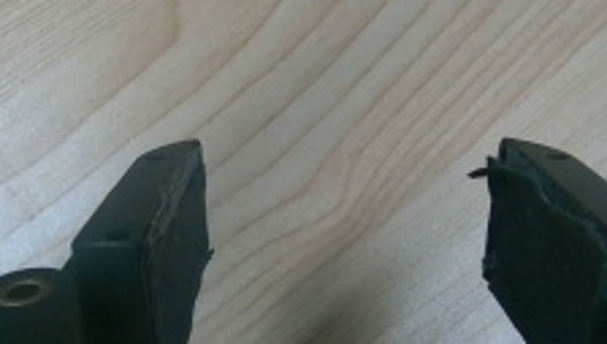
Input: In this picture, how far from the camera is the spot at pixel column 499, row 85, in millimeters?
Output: 157 mm
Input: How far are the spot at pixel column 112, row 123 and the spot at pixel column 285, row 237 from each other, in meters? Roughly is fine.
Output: 0.05 m
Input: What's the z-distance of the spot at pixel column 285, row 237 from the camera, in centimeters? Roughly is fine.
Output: 14 cm
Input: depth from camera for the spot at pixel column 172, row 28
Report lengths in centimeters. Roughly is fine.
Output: 16 cm
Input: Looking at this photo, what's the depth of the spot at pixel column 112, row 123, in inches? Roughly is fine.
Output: 6 in
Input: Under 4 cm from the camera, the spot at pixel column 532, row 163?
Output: no
